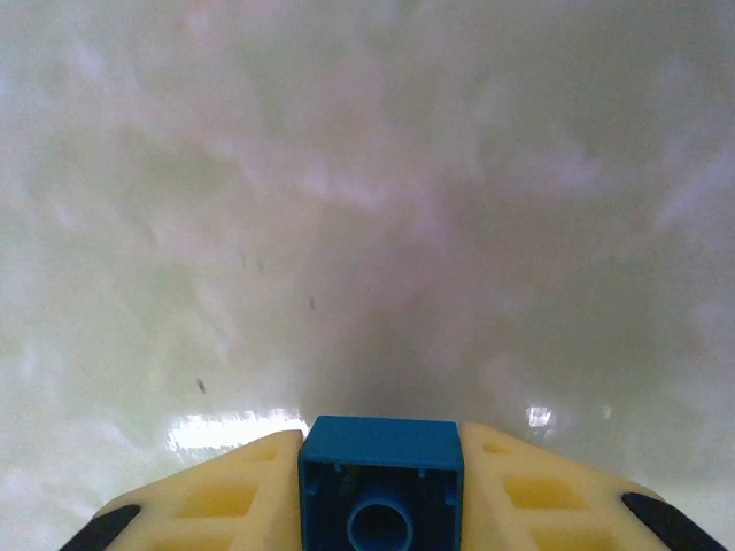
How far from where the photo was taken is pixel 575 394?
0.363 feet

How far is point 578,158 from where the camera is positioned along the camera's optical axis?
0.346ft

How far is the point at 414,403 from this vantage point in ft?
0.379

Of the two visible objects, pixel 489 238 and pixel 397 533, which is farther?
pixel 489 238

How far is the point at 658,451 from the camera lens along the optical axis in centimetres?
11.0

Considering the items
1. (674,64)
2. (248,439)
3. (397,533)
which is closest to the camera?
(397,533)

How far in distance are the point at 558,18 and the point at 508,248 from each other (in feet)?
0.179

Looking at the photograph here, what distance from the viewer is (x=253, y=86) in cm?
11.3

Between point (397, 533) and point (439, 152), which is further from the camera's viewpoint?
point (439, 152)

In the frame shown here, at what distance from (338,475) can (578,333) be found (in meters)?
0.067

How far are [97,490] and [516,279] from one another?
0.132m

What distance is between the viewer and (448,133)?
4.26 inches

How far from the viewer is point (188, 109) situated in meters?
0.115

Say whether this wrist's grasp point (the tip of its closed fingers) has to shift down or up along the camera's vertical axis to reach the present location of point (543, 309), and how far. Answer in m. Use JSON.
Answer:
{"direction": "up", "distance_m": 0.028}

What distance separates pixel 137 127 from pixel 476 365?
0.354 ft

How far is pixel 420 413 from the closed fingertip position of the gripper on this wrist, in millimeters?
25

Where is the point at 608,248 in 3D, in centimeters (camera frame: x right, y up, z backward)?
(5.7, 0.7, -10.7)

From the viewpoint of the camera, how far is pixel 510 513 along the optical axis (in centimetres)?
6.2

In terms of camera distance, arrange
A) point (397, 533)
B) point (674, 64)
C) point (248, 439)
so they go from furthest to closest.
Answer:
point (248, 439), point (674, 64), point (397, 533)

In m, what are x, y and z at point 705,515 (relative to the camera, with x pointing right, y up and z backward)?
(0.083, -0.060, -0.110)

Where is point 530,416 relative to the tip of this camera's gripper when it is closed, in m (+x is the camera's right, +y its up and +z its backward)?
(0.038, 0.001, -0.020)

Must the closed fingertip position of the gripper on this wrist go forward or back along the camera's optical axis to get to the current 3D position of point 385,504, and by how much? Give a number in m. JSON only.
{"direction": "back", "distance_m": 0.017}

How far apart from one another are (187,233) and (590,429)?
0.115 meters

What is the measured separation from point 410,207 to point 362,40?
0.042 m

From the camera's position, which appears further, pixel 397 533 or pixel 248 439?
pixel 248 439

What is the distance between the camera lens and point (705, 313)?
4.15 inches

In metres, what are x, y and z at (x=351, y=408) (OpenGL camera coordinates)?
(-0.005, -0.035, -0.118)
